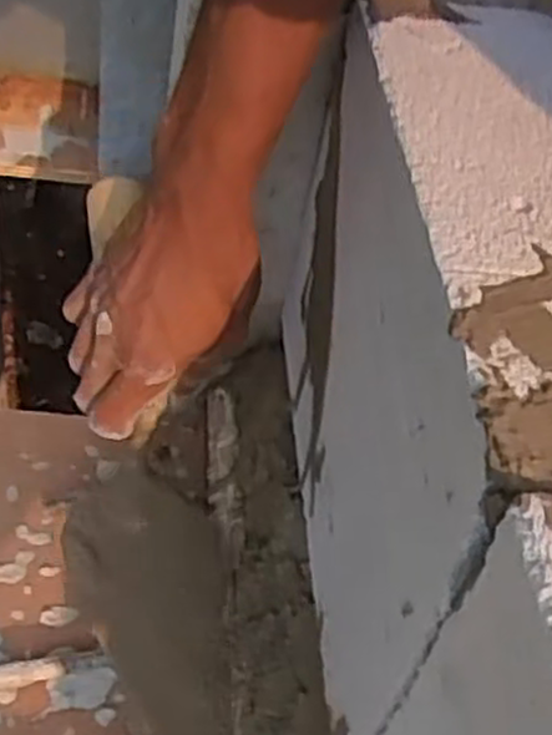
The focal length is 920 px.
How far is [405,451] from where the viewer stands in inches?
12.26

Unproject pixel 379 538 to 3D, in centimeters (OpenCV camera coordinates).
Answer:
(3.7, 6.3, 33.5)

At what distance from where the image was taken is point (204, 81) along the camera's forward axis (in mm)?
393

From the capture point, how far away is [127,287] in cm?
43.4

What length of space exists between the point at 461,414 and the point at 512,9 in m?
0.257

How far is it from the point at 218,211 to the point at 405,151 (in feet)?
0.353

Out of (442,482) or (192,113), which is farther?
(192,113)

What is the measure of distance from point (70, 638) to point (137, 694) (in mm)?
88

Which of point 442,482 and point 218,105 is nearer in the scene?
point 442,482

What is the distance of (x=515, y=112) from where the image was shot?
37.5 cm

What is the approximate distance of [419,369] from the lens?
0.302 meters

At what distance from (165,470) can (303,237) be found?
7.52 inches

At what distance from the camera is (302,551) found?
449mm

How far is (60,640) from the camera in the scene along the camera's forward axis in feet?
1.649

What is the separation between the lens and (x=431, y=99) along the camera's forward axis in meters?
0.374

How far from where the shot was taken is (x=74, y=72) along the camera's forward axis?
866mm

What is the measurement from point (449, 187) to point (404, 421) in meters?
0.084

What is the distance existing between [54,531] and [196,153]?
0.856 ft

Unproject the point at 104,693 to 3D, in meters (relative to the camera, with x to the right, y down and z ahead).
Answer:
(-0.093, 0.175, 0.481)

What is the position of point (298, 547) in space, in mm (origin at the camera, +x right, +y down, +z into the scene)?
(10, 89, 451)
